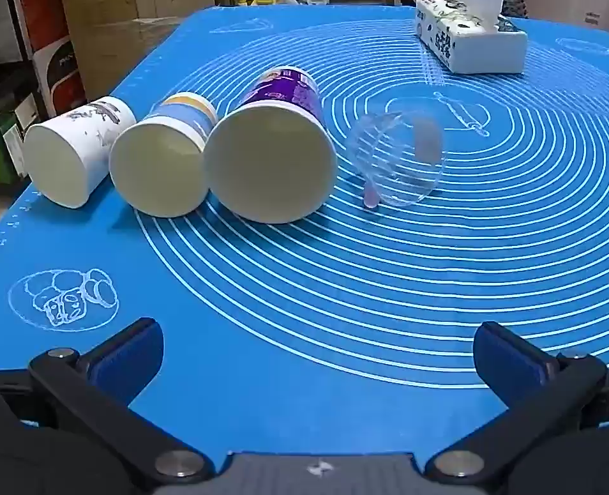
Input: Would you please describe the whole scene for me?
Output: Several cups lie on their sides on a blue surface printed with white concentric curves, and a tissue box sits towards the back. The two dark jaws of a gripper reach in from the bottom corners, with nothing held between them. Some boxes and other items are visible in the background.
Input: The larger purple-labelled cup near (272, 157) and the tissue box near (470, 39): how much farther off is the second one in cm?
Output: 15.7 centimetres.
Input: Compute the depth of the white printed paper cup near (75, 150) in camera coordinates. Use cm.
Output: 30.0 centimetres.
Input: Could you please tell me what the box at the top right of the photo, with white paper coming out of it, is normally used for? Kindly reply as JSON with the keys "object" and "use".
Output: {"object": "tissue box", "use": "holding and dispensing paper tissues"}
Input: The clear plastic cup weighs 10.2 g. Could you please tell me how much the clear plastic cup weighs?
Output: It weighs 10.2 g.
